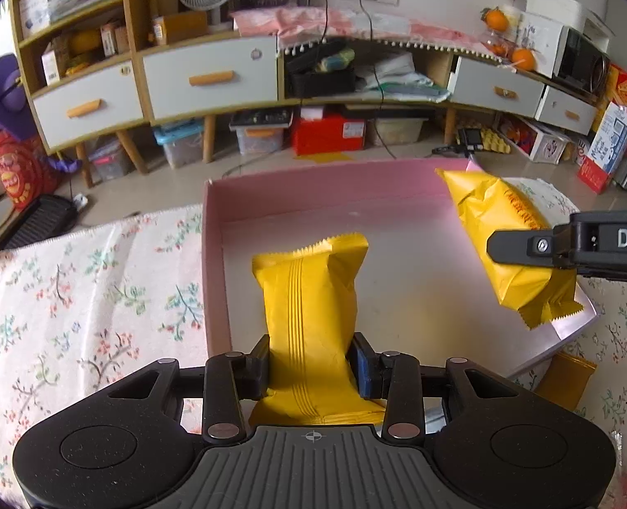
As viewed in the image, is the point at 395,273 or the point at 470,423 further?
the point at 395,273

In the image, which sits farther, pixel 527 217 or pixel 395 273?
pixel 395 273

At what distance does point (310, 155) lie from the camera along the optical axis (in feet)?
3.089

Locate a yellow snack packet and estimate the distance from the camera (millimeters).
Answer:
(310, 295), 132 millimeters

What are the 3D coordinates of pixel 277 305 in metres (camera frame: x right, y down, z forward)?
(-0.016, 0.022, 0.133)

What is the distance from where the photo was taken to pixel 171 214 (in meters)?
0.266

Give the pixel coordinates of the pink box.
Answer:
(215,270)

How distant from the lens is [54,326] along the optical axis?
179 mm

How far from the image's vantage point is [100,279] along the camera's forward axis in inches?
8.36

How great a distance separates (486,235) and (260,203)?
0.559 feet

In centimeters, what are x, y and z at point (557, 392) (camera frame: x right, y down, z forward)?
(16.7, 9.2, 14.4)

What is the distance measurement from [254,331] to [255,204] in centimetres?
10.6

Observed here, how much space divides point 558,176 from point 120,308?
5.141 feet

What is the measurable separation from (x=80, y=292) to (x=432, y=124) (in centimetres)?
127.8

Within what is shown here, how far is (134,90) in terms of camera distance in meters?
0.647

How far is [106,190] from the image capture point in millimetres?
828

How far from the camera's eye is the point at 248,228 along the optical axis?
0.809ft

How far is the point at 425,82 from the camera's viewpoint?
2.690 ft

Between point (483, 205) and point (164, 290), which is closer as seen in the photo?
point (483, 205)

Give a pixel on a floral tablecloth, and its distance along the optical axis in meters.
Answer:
[88,295], 0.201 meters
